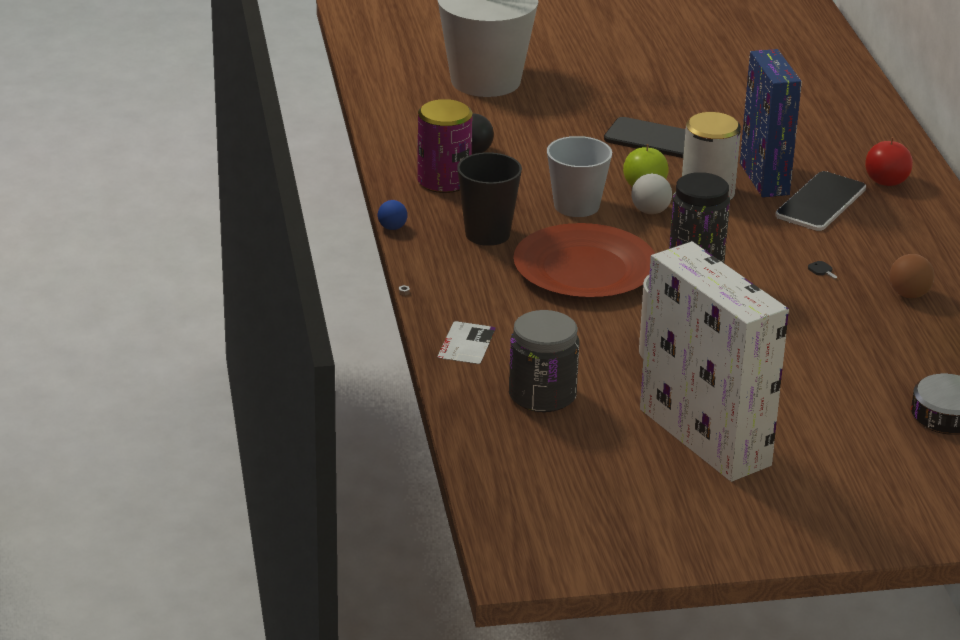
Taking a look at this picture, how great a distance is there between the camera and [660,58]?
11.757 ft

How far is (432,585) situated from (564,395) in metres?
0.89

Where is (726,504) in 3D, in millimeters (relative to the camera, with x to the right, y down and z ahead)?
(276, 206, 2621)

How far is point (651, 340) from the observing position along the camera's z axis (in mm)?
2712

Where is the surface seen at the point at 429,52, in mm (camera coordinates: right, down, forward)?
(-77, -409, 3583)

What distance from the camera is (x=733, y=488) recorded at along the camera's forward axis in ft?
8.68

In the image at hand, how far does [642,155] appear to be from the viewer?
3199 millimetres

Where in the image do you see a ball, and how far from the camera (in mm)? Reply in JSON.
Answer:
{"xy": [651, 194], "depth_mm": 3138}

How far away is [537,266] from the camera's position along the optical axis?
9.956ft

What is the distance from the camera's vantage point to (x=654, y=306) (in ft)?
8.81

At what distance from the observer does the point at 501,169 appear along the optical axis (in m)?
3.10

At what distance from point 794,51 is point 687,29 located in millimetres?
175

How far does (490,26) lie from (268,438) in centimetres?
72.6

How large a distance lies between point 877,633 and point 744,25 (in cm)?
96.9

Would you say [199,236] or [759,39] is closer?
[759,39]

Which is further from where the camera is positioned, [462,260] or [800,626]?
[800,626]

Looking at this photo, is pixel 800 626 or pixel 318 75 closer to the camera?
pixel 800 626

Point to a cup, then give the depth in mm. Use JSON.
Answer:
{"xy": [578, 174], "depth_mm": 3115}

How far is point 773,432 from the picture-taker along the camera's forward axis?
8.722ft
